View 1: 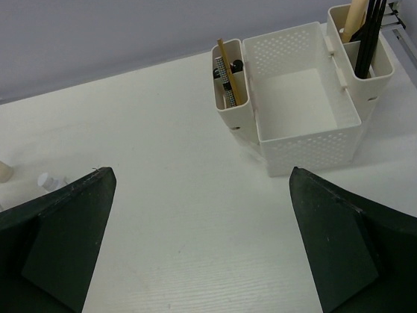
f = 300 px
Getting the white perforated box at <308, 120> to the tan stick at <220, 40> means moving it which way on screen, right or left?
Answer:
left
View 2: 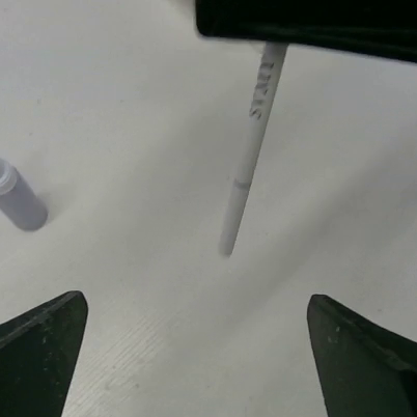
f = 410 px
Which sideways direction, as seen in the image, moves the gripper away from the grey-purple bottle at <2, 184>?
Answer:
right
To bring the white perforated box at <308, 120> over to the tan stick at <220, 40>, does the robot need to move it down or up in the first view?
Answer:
up
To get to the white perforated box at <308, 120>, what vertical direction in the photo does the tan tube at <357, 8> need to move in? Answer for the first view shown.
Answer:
down
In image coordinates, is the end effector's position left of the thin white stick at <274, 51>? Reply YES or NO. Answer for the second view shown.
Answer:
YES
